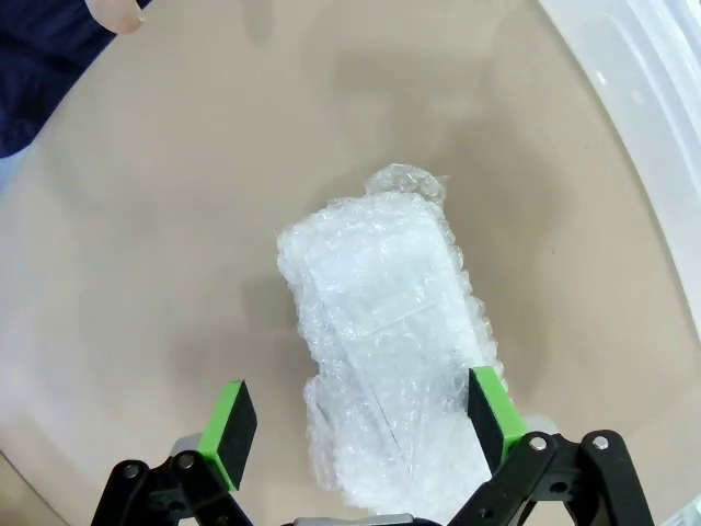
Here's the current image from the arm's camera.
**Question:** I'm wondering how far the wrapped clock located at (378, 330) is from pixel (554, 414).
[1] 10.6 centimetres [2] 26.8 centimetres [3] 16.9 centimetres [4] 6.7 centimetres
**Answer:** 3

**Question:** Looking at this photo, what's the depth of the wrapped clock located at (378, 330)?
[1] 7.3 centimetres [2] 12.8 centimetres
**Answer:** 2

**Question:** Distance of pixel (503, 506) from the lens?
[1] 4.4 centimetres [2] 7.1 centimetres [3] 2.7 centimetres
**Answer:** 2

